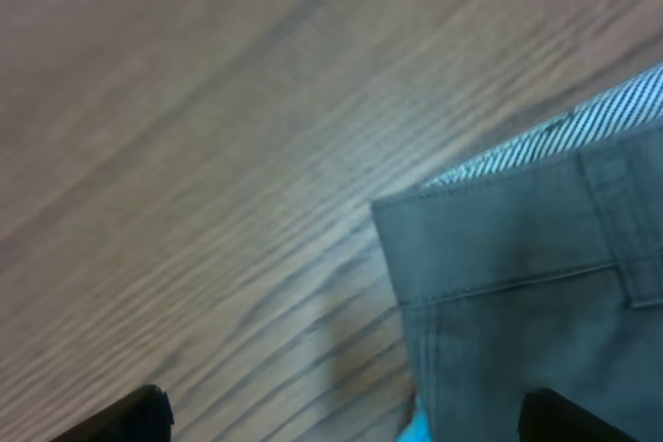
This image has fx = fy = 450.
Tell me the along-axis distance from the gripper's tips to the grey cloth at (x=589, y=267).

Looks like 0.047 m.

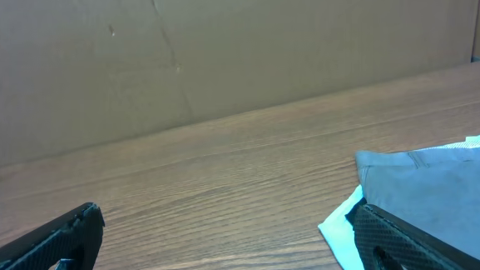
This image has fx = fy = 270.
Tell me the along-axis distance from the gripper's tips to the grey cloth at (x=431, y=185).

Looks like 0.182 m.

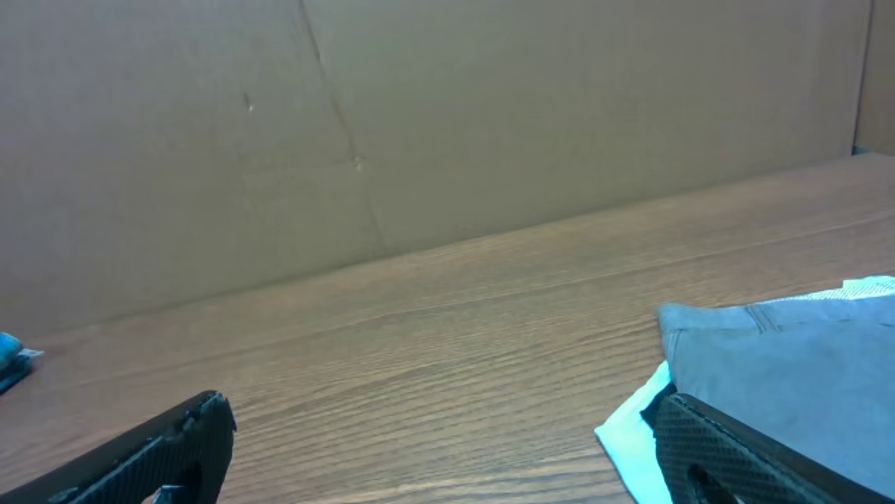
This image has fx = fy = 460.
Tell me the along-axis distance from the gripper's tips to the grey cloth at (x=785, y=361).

Looks like 0.182 m.

